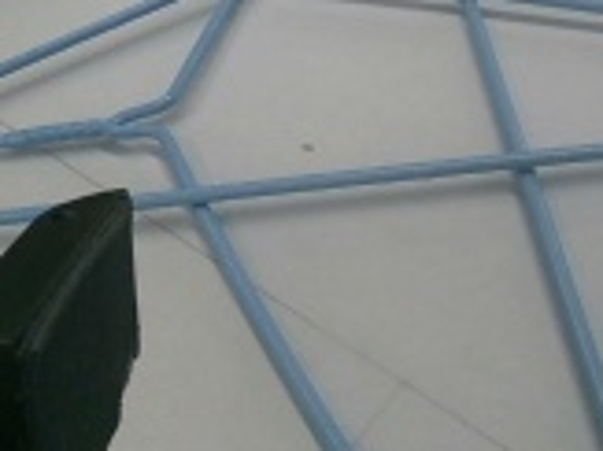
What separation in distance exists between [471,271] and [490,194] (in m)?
0.025

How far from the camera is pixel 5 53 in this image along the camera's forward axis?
28.5 centimetres

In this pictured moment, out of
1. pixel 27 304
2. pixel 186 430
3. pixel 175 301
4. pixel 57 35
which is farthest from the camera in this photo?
pixel 57 35

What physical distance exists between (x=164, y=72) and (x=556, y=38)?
12.3cm

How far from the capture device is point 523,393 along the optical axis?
0.566 feet

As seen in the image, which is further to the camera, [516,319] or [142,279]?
[142,279]

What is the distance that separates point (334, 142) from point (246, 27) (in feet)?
0.214

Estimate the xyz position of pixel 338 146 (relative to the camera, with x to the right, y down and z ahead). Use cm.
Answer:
(1.1, -2.3, 22.7)

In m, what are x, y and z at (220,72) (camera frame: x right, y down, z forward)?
(-0.026, -0.049, 0.257)

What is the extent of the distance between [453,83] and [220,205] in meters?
0.077

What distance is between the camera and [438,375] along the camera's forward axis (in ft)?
0.586

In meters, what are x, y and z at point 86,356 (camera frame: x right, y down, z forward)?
(-0.022, 0.013, 0.083)

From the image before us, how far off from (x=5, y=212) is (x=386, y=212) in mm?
110

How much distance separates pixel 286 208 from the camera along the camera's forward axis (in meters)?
0.216

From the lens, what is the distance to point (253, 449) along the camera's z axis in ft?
0.578

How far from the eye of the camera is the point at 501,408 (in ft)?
0.561

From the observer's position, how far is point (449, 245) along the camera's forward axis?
19.9cm

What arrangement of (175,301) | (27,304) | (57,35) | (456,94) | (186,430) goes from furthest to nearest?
(57,35) → (456,94) → (175,301) → (186,430) → (27,304)

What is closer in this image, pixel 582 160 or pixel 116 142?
pixel 582 160

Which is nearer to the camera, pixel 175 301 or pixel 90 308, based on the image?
pixel 90 308

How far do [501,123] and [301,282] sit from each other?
72 mm

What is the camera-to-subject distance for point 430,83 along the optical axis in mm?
236

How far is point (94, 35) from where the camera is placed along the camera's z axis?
279 mm
